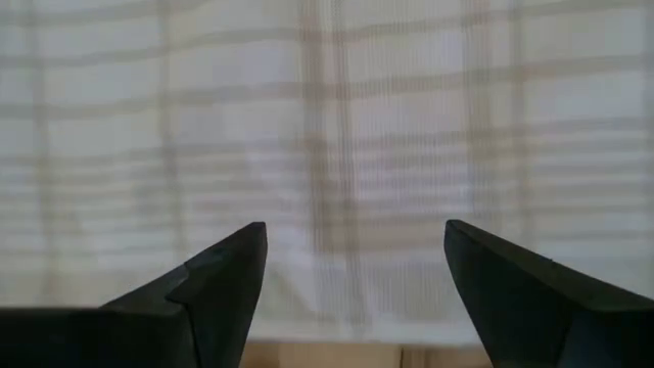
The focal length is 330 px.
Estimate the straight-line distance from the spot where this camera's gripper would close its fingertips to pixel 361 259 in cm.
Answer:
3.0

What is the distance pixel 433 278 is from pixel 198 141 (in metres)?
0.114

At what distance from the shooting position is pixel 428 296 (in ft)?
0.440

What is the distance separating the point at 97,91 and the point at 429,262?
0.531ft

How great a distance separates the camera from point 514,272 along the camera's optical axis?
0.073 metres

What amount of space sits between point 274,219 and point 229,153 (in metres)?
0.034

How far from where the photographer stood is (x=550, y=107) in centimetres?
12.4

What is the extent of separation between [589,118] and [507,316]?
9.2 centimetres

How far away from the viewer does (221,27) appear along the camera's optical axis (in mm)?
138

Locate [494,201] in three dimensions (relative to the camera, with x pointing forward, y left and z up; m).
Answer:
(0.129, -0.065, -0.006)

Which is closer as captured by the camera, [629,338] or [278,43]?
[629,338]

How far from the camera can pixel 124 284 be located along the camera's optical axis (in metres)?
0.151

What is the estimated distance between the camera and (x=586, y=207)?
125 millimetres

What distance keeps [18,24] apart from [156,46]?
6.8 centimetres

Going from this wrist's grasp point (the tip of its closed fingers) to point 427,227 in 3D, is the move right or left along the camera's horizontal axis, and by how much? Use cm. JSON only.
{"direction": "right", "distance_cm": 3.0}

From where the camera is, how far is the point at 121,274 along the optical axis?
15.1 centimetres

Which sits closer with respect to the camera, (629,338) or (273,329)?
(629,338)

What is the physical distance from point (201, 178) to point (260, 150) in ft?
0.095

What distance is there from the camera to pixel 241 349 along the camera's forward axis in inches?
3.34

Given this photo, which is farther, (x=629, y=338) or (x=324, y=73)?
(x=324, y=73)

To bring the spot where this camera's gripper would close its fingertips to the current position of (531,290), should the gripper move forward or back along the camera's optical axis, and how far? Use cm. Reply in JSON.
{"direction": "back", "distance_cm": 4.1}

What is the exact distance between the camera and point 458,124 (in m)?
0.129

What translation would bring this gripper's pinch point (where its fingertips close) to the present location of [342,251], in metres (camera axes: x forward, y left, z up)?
(0.028, 0.004, -0.009)

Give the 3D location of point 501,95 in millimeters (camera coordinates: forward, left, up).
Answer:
(126, -67, 34)

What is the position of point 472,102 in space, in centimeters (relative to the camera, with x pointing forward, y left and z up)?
(12.7, -5.6, 3.2)
